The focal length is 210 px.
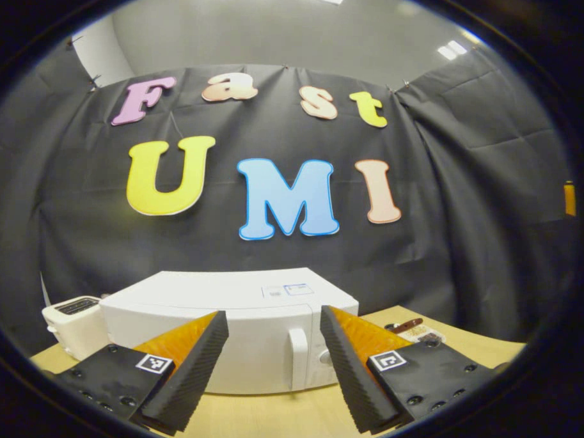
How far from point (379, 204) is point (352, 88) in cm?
86.4

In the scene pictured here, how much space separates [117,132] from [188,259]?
72.2 cm

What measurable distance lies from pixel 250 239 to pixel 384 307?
2.033 feet

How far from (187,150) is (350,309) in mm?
736

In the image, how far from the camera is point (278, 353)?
9.60 inches

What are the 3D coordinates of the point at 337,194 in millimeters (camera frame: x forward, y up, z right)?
(776, 106, 178)

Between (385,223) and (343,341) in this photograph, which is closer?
(343,341)

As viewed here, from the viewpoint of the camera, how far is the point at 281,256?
0.676 meters

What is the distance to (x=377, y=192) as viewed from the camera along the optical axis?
816 mm

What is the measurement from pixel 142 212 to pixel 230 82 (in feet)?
2.688

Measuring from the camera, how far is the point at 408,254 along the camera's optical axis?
782 millimetres

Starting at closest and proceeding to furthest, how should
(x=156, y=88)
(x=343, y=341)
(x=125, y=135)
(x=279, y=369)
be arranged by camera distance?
(x=343, y=341) < (x=279, y=369) < (x=125, y=135) < (x=156, y=88)

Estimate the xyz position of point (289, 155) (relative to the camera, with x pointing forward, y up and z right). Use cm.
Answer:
(74.8, 27.4, -0.6)

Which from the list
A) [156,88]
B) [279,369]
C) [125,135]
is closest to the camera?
[279,369]

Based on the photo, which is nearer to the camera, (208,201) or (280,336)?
(280,336)

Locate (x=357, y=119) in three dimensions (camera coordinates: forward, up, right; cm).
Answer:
(90.4, 57.9, 35.4)

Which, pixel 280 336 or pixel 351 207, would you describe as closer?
pixel 280 336

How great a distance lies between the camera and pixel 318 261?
2.301 ft

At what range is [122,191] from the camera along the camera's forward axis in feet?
1.775

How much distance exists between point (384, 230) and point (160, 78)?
4.686ft

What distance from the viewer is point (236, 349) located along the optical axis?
0.758ft

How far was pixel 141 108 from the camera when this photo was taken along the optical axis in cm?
63.3

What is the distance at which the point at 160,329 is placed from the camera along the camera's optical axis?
0.208 metres
